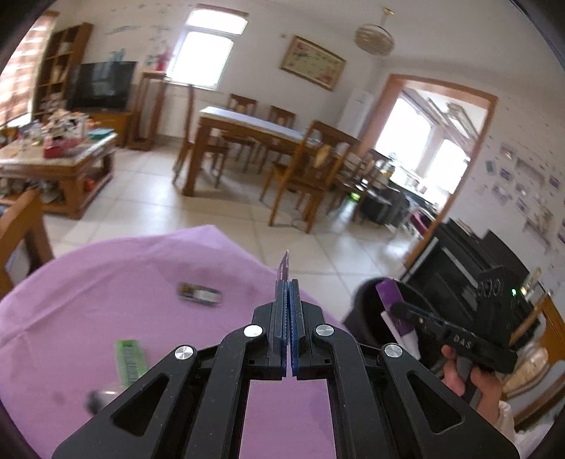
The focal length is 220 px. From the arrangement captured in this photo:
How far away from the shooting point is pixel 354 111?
111.78 inches

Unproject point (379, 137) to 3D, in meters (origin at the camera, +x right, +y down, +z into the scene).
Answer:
(1.621, -1.667, 3.157)

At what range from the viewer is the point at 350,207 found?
10.349 feet

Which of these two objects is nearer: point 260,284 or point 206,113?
point 260,284

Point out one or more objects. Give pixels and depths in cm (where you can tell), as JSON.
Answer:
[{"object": "doorway", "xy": [423, 141], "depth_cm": 352.6}, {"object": "purple cloth", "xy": [105, 282], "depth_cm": 22.5}, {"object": "window", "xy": [203, 58]}, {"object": "pale floor tiles", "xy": [198, 208], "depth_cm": 172.4}]

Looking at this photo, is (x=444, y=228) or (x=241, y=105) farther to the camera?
(x=241, y=105)

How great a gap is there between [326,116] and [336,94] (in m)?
0.440

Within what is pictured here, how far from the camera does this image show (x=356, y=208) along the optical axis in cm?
284.7

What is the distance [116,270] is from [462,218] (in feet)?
8.167

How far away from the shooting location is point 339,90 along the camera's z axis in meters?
2.881

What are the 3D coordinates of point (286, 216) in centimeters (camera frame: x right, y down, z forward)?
(2.6, -19.7, 217.2)

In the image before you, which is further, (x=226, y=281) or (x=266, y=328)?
(x=226, y=281)

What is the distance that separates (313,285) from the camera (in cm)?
150.5

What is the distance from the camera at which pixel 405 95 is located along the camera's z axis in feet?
9.539

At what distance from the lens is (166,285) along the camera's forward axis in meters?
0.275

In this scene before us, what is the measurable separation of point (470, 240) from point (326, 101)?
9.475 ft

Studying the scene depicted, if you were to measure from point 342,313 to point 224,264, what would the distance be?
1224mm

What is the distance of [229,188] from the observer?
2.231 meters
